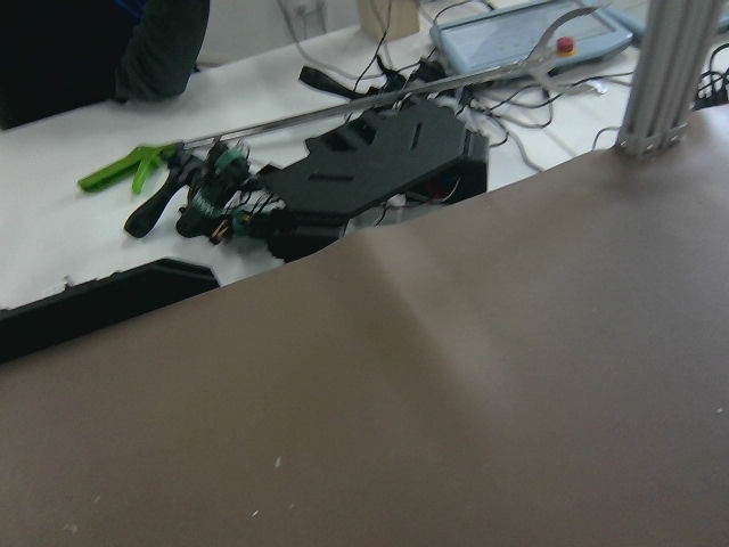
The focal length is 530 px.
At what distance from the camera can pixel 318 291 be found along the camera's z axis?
47.5 cm

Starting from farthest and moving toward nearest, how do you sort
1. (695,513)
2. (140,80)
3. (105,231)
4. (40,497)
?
(140,80), (105,231), (40,497), (695,513)

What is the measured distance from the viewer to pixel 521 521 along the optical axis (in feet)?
1.201

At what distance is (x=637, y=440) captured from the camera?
38.7 cm

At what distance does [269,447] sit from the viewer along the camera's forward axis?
40.7 cm

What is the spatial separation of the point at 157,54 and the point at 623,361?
72.1cm

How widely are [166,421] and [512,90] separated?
606mm

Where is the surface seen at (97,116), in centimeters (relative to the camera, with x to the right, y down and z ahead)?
(-40.6, -24.2, 80.2)

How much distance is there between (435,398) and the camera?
16.36 inches

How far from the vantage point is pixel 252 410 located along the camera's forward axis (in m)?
0.423

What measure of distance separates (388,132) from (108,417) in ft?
1.216

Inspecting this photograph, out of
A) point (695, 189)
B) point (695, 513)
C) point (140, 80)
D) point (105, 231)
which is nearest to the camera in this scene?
point (695, 513)

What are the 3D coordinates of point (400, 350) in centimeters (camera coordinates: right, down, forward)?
(2.9, 6.1, 43.9)

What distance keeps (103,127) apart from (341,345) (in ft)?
1.888

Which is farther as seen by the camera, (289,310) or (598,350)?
(289,310)

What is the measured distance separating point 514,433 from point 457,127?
30.8 cm

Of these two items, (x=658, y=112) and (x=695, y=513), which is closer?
(x=695, y=513)

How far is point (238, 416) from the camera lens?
42.1cm

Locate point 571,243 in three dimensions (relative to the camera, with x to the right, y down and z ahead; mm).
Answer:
(186, -30, 478)

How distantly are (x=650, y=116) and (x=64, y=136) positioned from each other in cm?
76.8

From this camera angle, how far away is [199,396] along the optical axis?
433mm

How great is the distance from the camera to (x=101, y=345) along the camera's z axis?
465mm

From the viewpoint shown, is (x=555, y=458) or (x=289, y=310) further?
(x=289, y=310)
